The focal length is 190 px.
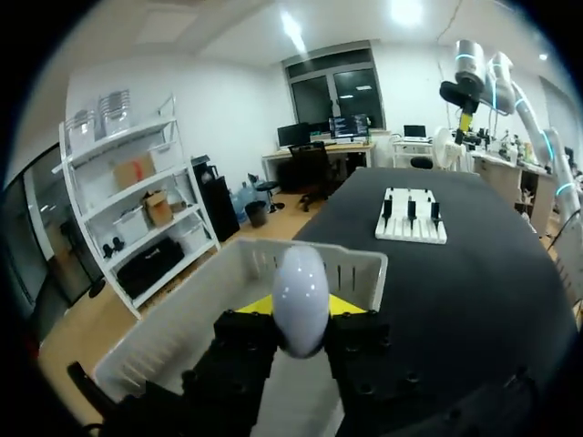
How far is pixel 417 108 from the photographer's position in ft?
6.934

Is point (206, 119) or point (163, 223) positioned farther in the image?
point (206, 119)

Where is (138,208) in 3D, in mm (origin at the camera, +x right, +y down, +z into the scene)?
(-1254, -107, 1099)

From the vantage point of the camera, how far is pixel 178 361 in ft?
0.561

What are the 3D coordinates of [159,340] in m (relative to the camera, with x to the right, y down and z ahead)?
(-0.185, 0.156, 0.165)

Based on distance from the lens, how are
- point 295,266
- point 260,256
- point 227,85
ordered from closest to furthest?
point 295,266, point 260,256, point 227,85

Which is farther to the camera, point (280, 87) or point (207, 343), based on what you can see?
point (280, 87)

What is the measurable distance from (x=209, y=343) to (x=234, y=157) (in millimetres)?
2592

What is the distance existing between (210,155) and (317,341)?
2.501 metres

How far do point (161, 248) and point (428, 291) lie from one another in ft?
6.338

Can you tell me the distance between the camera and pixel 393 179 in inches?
27.37

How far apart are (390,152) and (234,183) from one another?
2323 mm

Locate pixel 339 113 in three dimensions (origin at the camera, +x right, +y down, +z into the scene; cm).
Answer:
(68.1, -190.3, 289.9)

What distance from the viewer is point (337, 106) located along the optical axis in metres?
2.856

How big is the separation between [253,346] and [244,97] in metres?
3.139

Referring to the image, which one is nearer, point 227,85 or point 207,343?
point 207,343

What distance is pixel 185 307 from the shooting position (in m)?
0.215

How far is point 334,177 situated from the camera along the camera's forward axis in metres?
2.190

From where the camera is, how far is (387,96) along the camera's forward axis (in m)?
2.261

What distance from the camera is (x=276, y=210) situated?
8.519 ft

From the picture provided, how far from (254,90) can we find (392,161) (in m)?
2.456

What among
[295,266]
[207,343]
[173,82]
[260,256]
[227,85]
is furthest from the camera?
[227,85]

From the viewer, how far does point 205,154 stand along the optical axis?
2.056 m
